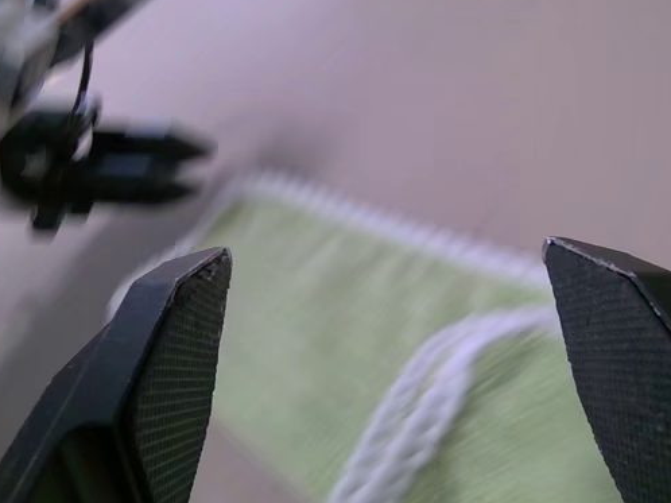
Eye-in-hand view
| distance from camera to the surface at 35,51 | 11 in |
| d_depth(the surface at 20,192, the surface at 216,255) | 8 in |
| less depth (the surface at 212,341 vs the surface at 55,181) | the surface at 212,341 |
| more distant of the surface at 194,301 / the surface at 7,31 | the surface at 7,31 |
